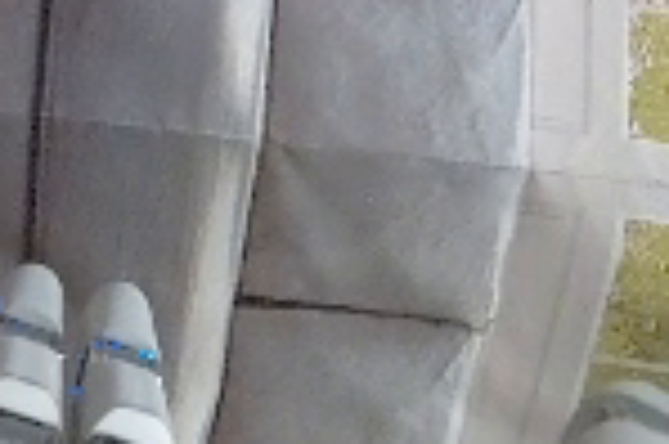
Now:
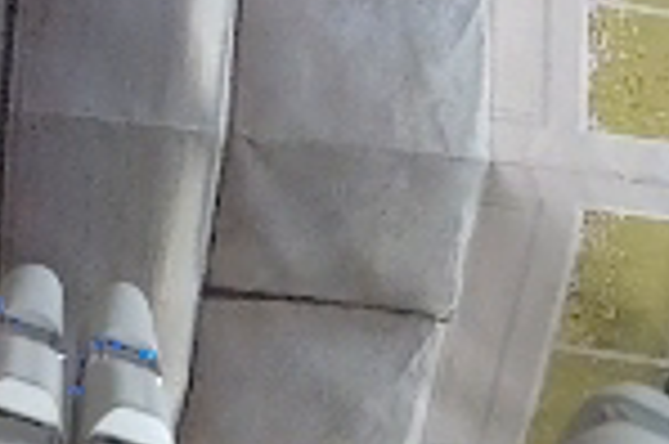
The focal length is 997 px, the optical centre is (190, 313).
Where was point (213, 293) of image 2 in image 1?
[246, 302]
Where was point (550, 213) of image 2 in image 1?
[590, 222]
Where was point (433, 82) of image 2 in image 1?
[472, 90]
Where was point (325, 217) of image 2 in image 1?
[362, 226]
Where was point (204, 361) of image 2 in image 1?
[237, 370]
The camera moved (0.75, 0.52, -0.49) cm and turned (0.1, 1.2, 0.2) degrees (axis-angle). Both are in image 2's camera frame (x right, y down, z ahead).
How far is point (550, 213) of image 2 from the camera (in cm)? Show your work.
Match in image 1: (590, 222)
Lens distortion: small, but non-square pixels can throw off triangulation
Estimated depth ≈ 56.4 cm
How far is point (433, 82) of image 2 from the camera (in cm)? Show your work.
Match in image 1: (472, 90)
Lens distortion: small, but non-square pixels can throw off triangulation
Estimated depth ≈ 55.6 cm
